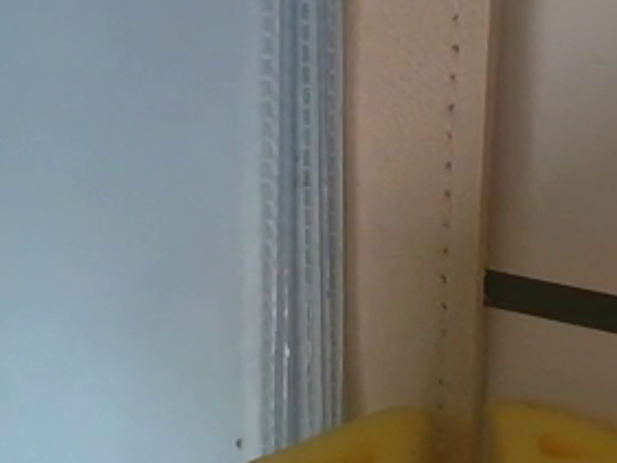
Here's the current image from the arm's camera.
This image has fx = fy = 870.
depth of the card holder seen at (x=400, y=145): 88 mm
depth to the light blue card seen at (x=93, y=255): 109 mm
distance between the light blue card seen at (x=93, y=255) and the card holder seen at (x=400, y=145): 42 mm
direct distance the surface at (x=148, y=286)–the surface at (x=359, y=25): 40 mm
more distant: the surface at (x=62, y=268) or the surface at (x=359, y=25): the surface at (x=62, y=268)
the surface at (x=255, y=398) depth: 101 mm
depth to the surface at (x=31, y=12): 106 mm
